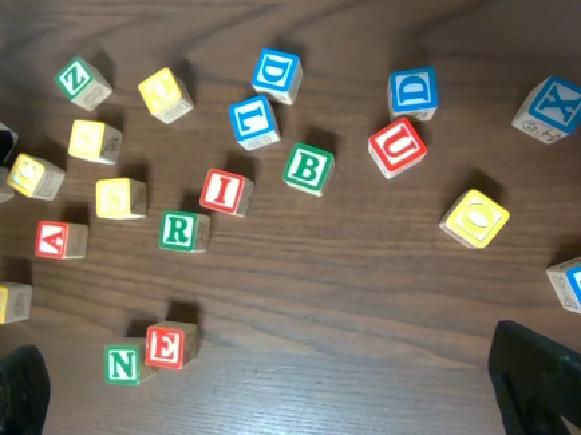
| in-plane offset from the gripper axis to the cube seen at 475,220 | right by 14.5 centimetres, down by 5.3 centimetres |
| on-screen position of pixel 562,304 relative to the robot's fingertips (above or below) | above |
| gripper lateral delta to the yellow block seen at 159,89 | left by 7.9 centimetres |
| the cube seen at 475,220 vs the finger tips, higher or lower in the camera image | higher |
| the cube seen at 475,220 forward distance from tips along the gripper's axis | 18.9 centimetres |
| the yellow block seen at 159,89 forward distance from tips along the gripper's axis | 28.8 centimetres |
